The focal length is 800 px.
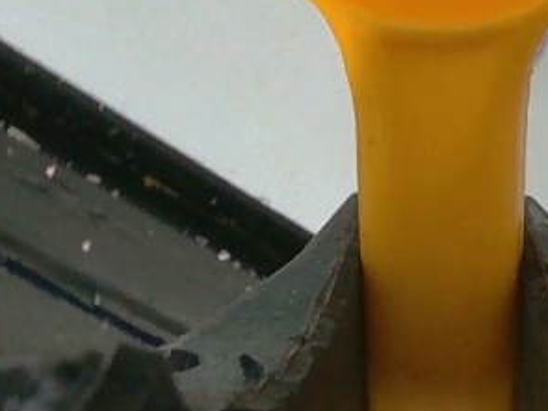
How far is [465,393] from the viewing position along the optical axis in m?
0.114

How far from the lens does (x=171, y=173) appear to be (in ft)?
1.250

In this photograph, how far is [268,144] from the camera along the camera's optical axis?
36.3 cm

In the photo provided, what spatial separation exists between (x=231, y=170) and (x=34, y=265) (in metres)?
0.101

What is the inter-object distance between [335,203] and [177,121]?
0.079m

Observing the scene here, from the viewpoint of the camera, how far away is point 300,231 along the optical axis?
0.385m

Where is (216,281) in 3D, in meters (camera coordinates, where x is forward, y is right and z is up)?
(0.394, -0.025, -0.035)

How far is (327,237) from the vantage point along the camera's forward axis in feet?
0.395

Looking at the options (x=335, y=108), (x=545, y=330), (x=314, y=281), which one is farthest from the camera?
(x=335, y=108)

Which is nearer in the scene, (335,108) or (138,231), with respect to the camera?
(335,108)

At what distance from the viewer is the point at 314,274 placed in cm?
10.6

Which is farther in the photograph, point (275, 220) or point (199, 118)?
point (275, 220)

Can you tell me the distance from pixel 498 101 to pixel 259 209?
11.39 inches

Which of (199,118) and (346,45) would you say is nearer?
(346,45)

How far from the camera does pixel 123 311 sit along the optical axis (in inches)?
15.96

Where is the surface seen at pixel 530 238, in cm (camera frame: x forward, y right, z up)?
(11.0, 3.6, -0.5)

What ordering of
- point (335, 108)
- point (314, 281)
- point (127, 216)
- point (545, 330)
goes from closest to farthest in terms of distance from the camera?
point (545, 330), point (314, 281), point (335, 108), point (127, 216)

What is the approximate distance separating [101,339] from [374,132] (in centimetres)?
33.1

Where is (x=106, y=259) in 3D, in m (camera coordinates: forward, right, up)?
(0.394, -0.073, -0.023)

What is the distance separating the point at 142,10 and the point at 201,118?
0.052 meters

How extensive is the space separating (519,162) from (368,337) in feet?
0.108

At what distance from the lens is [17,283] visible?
1.317ft

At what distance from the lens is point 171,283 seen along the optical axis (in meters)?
0.397
